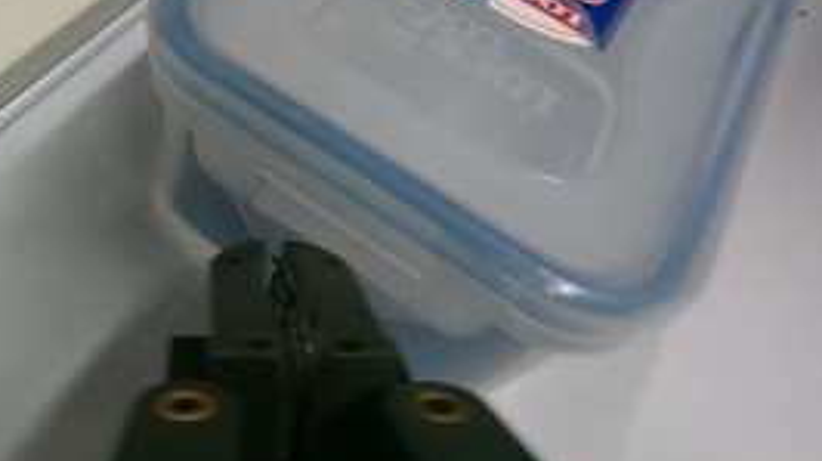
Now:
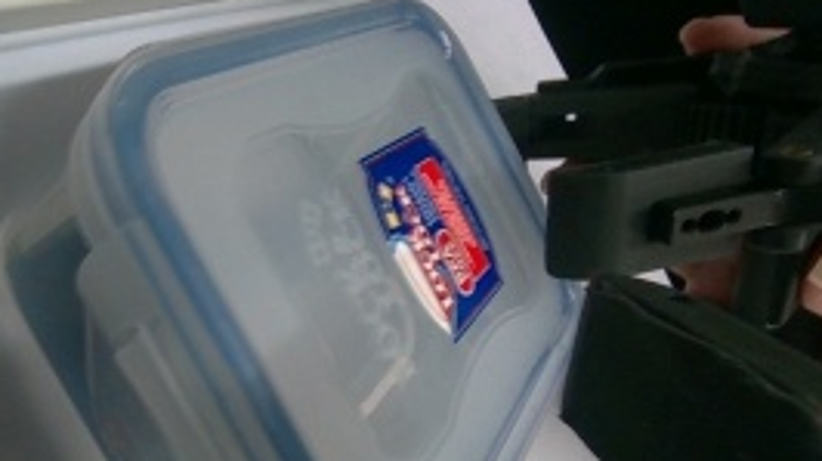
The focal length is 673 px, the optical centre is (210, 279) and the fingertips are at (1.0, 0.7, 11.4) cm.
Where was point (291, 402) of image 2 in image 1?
[418, 168]
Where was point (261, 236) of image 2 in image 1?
[335, 52]
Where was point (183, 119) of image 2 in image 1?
out of view
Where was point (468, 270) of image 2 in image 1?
out of view
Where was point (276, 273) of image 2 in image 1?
[362, 73]
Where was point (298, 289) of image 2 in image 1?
[390, 76]
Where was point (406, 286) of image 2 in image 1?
[514, 25]
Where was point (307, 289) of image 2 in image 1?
[400, 72]
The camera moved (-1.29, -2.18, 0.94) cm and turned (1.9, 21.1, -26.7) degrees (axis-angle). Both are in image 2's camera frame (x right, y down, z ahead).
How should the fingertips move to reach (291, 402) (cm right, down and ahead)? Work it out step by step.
Match in image 1: (418, 168)
Lens distortion: small
With the camera's turn undone = (418, 168) rotated by (-1.9, -21.1, 26.7) degrees = (193, 240)
Disparity in y = 240 - 402 = -162 px
Pixels from centre = 240 - 279 = -39 px
Depth = (focal length * move down - pixels from centre * move ahead) / disparity = (673 * (-2.18) - (-39) * 0.94) / (-162) = (-1467.14 - (-36.66)) / (-162) = -1430.48 / (-162) = 8.8 cm
Right of the camera = (x - centre x) * depth / focal length = (291 - 210) * 8.8 / 673 = 1.1 cm
Down from the camera = (y - centre y) * depth / focal length = (402 - 279) * 8.8 / 673 = 1.6 cm
From the fingertips = (right, down, depth) - fingertips = (1.1, 1.6, 8.8) - (1.0, 0.7, 11.4) = (0.1, 0.9, -2.6) cm
Would the fingertips close on that exact spot? maybe
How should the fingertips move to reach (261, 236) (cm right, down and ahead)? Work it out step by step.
Match in image 1: (335, 52)
Lens distortion: small
With the camera's turn undone = (335, 52) rotated by (-1.9, -21.1, 26.7) degrees = (175, 103)
Disparity in y = 103 - 236 = -133 px
Pixels from centre = 103 - 279 = -176 px
Depth = (focal length * move down - pixels from centre * move ahead) / disparity = (673 * (-2.18) - (-176) * 0.94) / (-133) = (-1467.14 - (-165.44)) / (-133) = -1301.7 / (-133) = 9.8 cm
Right of the camera = (x - centre x) * depth / focal length = (261 - 210) * 9.8 / 673 = 0.7 cm
Down from the camera = (y - centre y) * depth / focal length = (236 - 279) * 9.8 / 673 = -0.6 cm
From the fingertips = (right, down, depth) - fingertips = (0.7, -0.6, 9.8) - (1.0, 0.7, 11.4) = (-0.3, -1.3, -1.6) cm
Would the fingertips close on that exact spot? maybe
